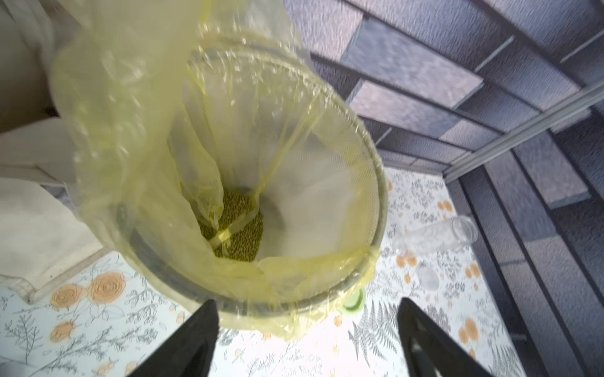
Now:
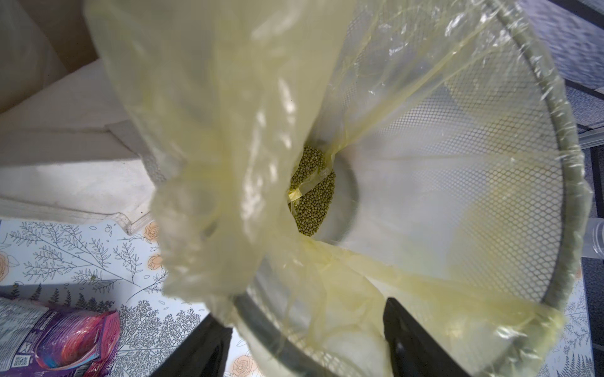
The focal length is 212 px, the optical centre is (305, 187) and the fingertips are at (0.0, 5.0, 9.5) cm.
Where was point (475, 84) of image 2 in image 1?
[327, 129]
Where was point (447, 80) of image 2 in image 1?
[312, 129]
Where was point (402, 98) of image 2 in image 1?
[289, 143]
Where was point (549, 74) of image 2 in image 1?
[354, 119]
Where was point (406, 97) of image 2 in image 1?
[292, 143]
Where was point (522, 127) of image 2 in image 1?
[355, 149]
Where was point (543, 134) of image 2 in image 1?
[363, 151]
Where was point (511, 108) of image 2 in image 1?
[347, 140]
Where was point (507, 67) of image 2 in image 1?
[336, 117]
